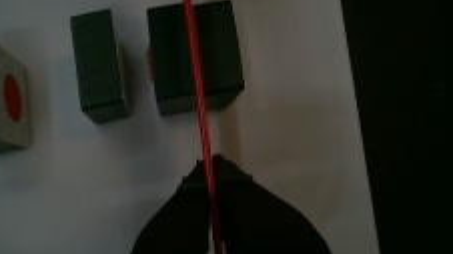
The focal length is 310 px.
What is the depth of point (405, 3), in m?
0.19
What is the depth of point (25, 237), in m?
0.15
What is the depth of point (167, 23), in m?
0.13
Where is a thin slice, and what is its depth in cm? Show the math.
Location: (97, 63)
Edges: (77, 70), (123, 64)
Size in pixels = sqrt((123 - 77)^2 + (70 - 64)^2) = 46 px
Physical size ≈ 1.9 cm
Depth = focal length * physical size / size in pixels = 310 * 1.9 / 46 = 12.8 cm
